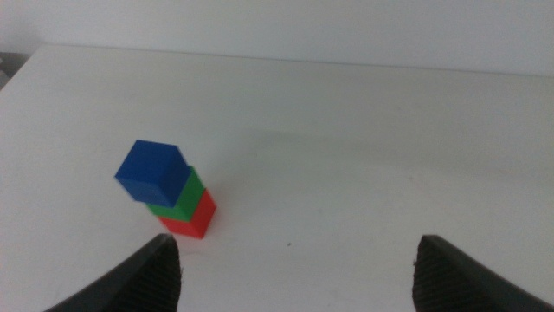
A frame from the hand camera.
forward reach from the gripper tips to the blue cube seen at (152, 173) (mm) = 271
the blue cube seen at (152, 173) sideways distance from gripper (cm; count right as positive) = -13.4
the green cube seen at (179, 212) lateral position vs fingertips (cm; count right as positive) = -11.8
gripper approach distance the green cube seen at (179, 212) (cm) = 30.1
